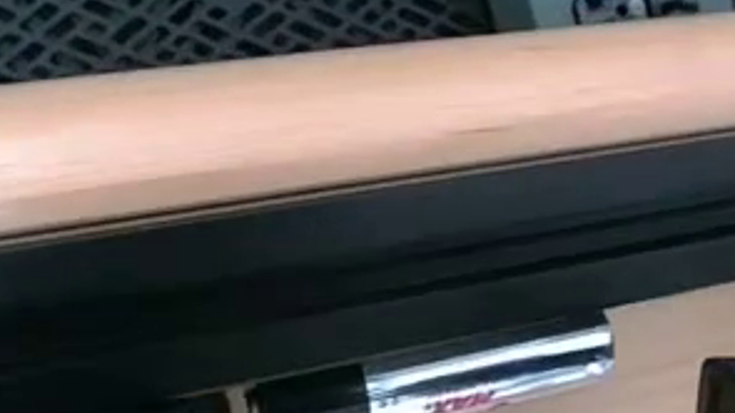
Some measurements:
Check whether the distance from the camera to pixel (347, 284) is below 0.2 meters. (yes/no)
yes
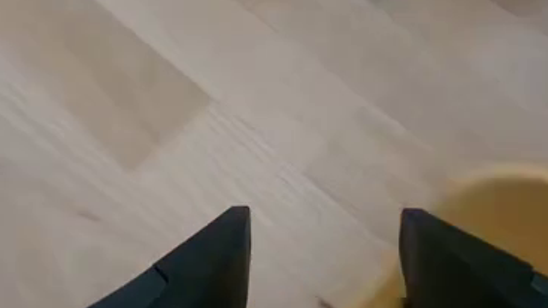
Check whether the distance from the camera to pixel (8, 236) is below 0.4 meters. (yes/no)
yes
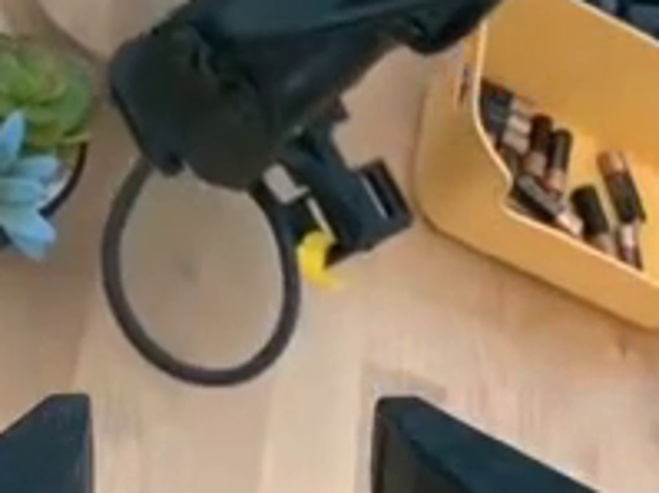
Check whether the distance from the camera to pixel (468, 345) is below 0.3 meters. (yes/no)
no
